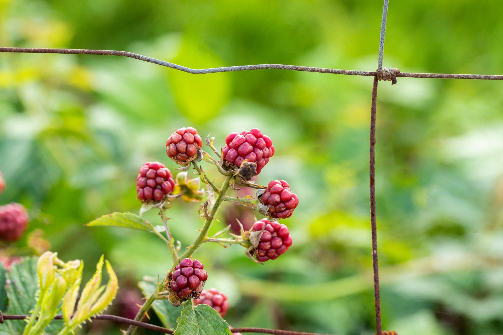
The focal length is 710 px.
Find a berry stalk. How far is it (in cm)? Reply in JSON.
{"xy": [208, 219], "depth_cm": 24.0}
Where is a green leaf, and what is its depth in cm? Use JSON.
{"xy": [123, 221], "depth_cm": 25.4}
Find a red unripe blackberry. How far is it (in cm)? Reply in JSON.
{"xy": [248, 148], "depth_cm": 23.4}
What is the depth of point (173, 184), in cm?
25.5
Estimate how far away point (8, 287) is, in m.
0.274
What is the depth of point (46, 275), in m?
0.227
